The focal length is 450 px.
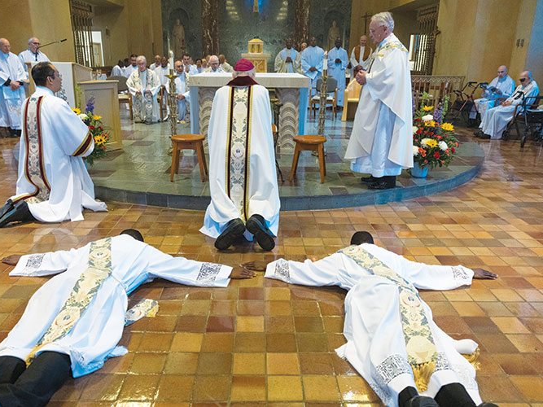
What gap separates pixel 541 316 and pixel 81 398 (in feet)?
8.92

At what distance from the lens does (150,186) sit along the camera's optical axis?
5.06 m

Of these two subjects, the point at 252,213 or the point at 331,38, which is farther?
the point at 331,38

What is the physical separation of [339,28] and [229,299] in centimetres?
1769

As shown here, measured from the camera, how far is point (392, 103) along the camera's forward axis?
4.91 meters

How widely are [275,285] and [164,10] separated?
686 inches

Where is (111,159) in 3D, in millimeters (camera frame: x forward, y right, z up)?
(6345, -2260, 613)

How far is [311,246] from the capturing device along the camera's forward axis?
12.9ft

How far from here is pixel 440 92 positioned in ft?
39.0

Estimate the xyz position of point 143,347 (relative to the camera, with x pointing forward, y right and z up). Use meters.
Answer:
(2.49, -0.70, -0.80)

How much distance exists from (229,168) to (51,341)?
7.31 ft

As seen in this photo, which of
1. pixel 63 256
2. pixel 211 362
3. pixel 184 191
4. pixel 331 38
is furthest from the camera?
pixel 331 38

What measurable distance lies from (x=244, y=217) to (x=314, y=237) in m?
0.67

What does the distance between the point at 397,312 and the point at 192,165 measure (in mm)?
4309

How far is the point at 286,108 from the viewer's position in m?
6.55

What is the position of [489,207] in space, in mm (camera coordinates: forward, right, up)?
(5110, 2434, -41)

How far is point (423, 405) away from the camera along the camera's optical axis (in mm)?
1784

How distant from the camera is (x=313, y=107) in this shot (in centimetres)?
1173

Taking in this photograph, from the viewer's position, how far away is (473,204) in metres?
5.19

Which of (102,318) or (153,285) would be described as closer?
(102,318)

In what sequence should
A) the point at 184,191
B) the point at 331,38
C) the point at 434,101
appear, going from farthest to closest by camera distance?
the point at 331,38, the point at 434,101, the point at 184,191

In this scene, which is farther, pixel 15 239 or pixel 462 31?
pixel 462 31

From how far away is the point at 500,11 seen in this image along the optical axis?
11684 millimetres
